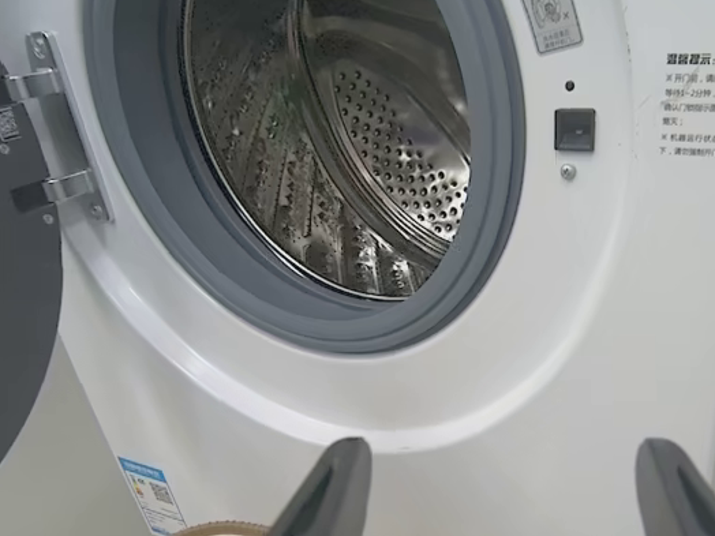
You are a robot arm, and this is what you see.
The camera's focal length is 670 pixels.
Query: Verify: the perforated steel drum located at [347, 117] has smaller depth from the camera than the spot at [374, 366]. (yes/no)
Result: no
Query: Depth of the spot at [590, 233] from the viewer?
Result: 0.363 m.
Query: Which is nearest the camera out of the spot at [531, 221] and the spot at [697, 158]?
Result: The closer one is the spot at [697, 158].
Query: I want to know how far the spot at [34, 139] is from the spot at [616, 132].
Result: I get 0.414 m.
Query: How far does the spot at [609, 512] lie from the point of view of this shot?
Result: Roughly 0.410 m.
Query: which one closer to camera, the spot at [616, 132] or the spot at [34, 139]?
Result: Closer: the spot at [616, 132]
